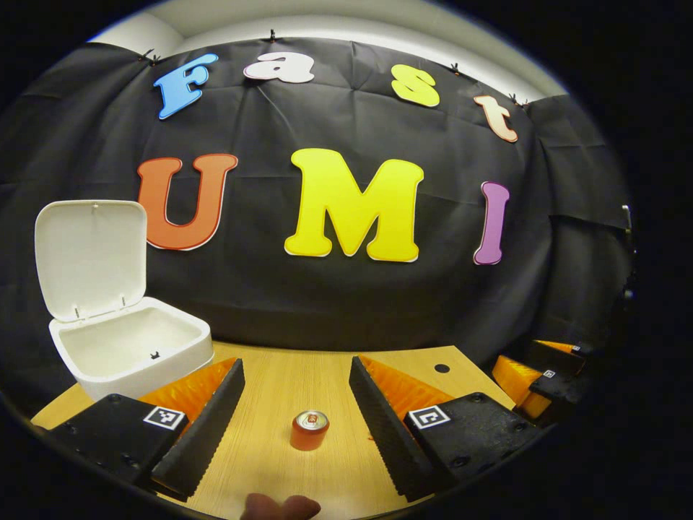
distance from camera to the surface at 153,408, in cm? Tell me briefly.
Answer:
The range from the camera to the surface at 153,408 is 4.6 centimetres.
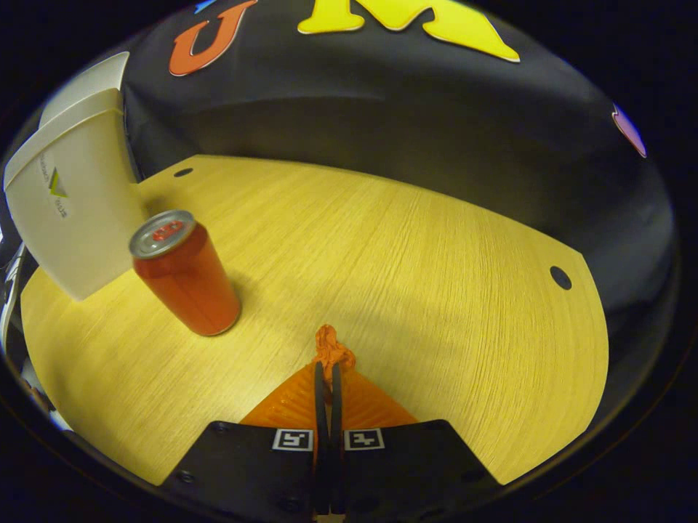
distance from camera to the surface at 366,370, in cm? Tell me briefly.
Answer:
The range from the camera to the surface at 366,370 is 16.3 centimetres.
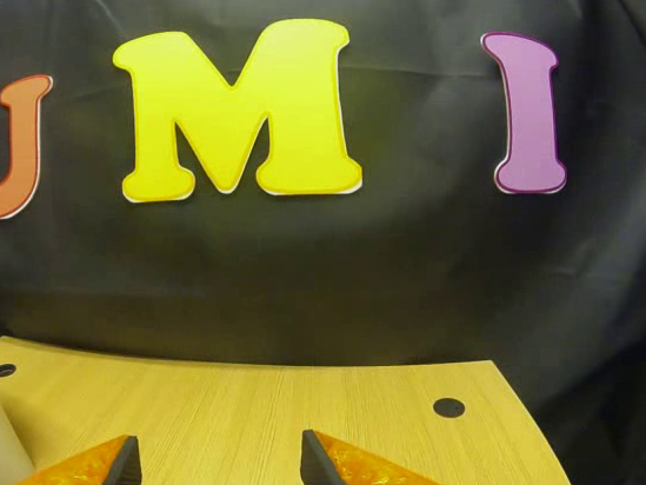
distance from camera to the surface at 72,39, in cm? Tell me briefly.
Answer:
The range from the camera to the surface at 72,39 is 42.9 centimetres.
